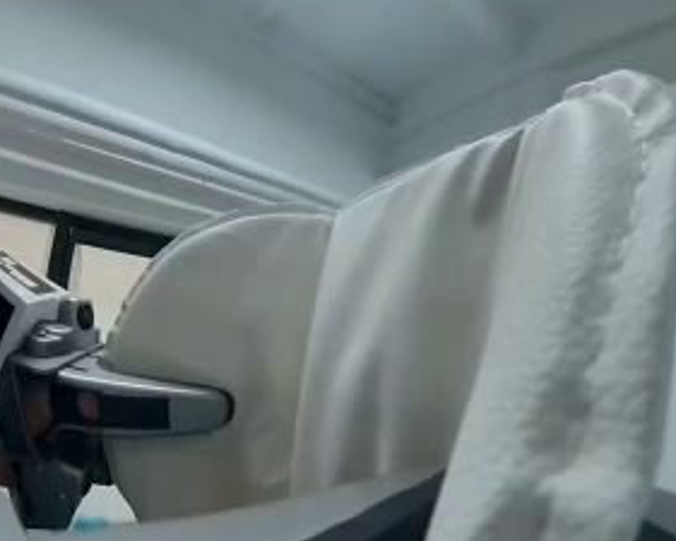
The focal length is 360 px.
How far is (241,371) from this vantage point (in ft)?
0.726

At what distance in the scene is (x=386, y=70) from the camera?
2.808 m

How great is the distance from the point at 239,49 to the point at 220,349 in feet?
9.148

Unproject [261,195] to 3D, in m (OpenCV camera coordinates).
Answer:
(-0.478, -0.448, 2.340)

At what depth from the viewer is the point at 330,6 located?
2.334 metres

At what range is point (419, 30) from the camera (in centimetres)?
238.1

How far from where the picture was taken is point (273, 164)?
2.564 metres

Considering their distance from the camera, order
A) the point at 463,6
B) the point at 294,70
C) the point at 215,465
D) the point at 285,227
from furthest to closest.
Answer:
the point at 294,70 → the point at 463,6 → the point at 285,227 → the point at 215,465

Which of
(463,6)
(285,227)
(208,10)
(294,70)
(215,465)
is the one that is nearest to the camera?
(215,465)

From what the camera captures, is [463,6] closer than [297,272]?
No

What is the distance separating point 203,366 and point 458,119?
2749 millimetres

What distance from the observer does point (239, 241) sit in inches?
9.41

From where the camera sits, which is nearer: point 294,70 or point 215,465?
point 215,465

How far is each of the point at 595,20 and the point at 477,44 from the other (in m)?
0.893

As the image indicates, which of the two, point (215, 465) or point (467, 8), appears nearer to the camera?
point (215, 465)

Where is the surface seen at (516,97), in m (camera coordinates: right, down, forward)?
(1.116, -1.218, 2.132)

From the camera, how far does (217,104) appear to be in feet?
7.771

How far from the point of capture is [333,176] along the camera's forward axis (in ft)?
9.252

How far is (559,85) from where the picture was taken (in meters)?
1.873

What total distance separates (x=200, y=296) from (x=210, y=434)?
7.7 cm

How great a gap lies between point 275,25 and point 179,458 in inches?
119.61

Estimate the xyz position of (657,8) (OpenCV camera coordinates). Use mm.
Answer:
(1728, -1699, 1334)

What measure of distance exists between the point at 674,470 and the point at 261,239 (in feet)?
5.955
